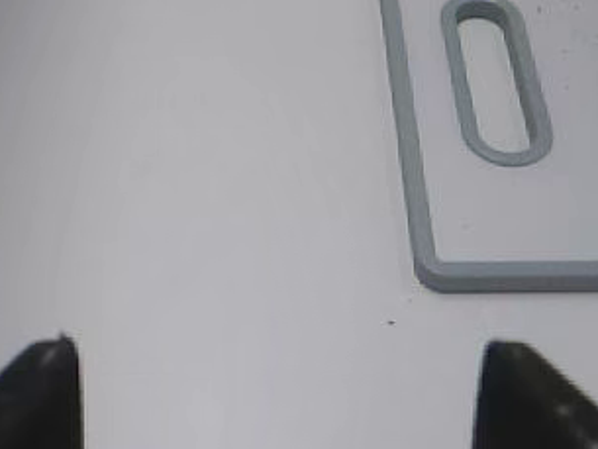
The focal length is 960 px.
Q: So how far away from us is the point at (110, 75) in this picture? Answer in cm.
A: 46 centimeters.
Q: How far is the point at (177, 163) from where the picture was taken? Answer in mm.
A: 427 millimeters.
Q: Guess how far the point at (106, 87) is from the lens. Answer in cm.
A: 45 centimeters.
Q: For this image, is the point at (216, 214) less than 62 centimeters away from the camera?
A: Yes.
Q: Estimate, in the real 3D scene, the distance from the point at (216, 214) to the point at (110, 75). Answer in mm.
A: 99 millimeters.
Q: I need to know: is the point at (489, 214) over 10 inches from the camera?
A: Yes.
